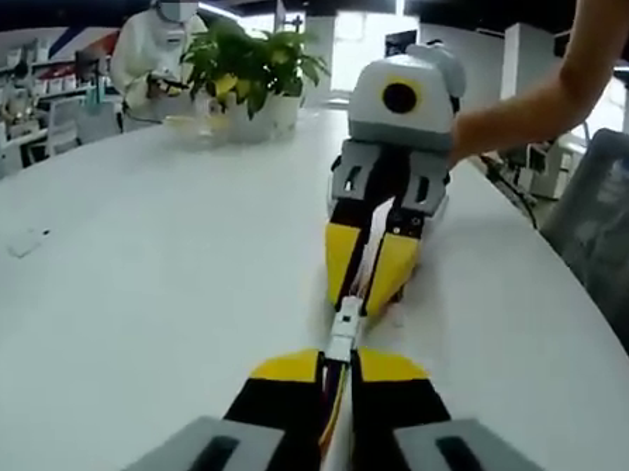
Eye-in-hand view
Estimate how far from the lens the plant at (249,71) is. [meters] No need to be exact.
0.59
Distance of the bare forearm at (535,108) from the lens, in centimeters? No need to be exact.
26
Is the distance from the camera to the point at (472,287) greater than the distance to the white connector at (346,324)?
yep
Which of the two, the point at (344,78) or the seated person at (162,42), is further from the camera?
point at (344,78)
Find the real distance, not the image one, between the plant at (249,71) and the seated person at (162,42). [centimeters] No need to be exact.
100
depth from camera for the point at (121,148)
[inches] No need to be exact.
27
